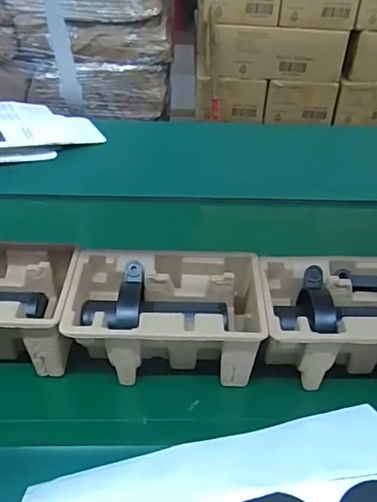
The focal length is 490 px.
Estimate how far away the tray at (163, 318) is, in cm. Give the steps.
Opposite edges: (59, 326), (268, 330)
Actual span ~ 25.8 cm
Span in the image = sqrt((268 - 59)**2 + (330 - 326)**2) = 209 px
Depth = focal length * actual span / span in the image = 490 * 25.8 / 209 = 60.5 cm
